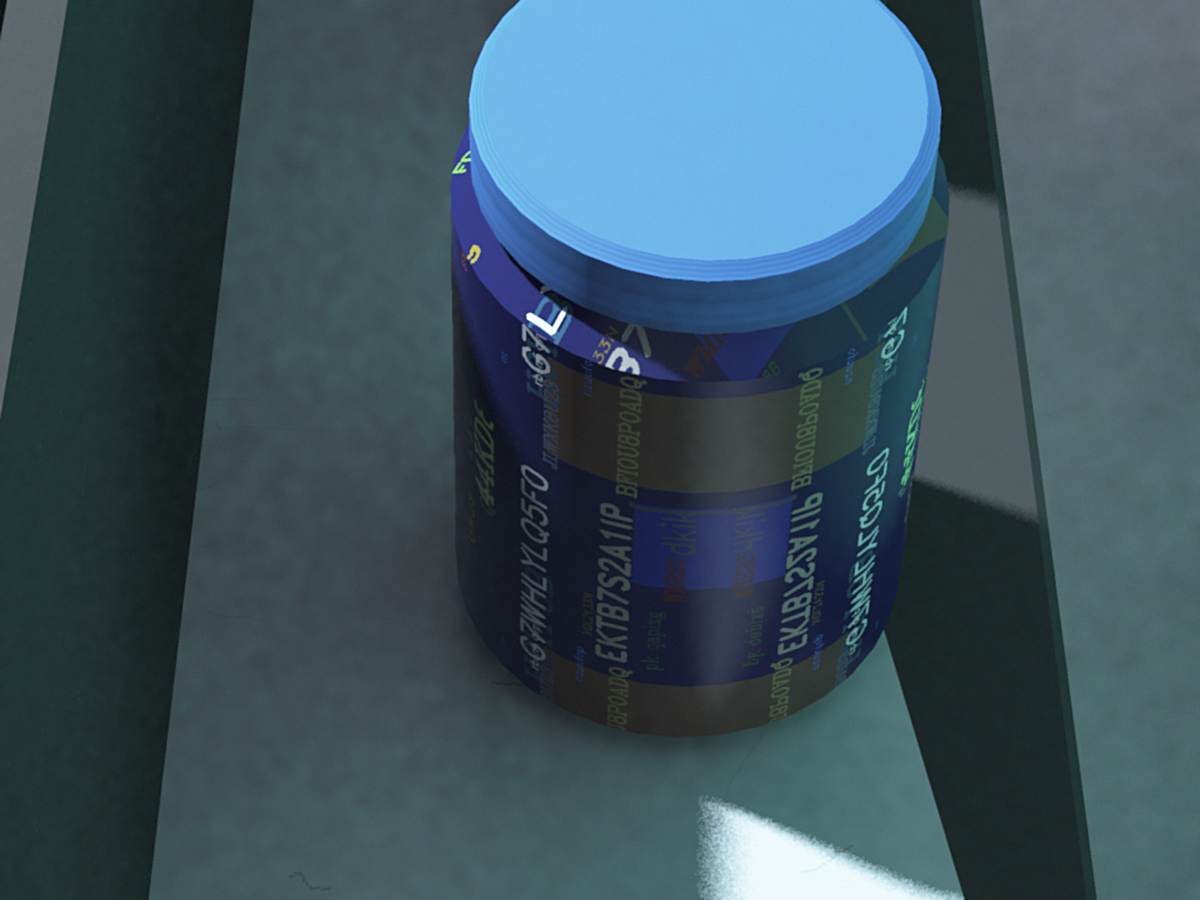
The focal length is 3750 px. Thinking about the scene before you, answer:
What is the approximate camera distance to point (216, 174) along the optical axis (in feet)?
2.106

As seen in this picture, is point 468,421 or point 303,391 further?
point 303,391

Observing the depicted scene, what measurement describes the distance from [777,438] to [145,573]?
0.098 meters

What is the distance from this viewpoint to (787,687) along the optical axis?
0.586 m

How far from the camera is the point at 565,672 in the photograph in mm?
584

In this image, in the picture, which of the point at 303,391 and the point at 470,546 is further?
the point at 303,391

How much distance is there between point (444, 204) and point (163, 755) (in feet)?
0.418

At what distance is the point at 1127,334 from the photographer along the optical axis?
168.6cm

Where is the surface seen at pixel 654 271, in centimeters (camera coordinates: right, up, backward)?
(0.7, 2.4, -51.0)

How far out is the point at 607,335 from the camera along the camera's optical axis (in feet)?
1.715

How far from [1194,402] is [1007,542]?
105.7 cm

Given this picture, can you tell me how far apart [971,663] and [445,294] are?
0.116 meters

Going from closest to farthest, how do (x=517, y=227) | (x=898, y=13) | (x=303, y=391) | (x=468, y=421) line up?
1. (x=517, y=227)
2. (x=468, y=421)
3. (x=303, y=391)
4. (x=898, y=13)

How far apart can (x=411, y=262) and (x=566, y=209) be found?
147mm

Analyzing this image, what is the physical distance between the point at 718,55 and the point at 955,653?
12.4cm

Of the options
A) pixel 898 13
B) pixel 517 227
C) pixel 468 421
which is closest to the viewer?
pixel 517 227

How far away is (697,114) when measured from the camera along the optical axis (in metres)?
0.526

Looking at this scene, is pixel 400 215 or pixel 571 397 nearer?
pixel 571 397

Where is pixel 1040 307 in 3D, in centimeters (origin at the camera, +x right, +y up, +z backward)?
(19.9, 6.4, -169.5)

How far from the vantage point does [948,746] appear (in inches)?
23.55

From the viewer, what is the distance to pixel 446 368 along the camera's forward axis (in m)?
0.644

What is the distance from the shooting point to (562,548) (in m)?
0.560

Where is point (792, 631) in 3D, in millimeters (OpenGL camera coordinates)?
(30, -28, -574)
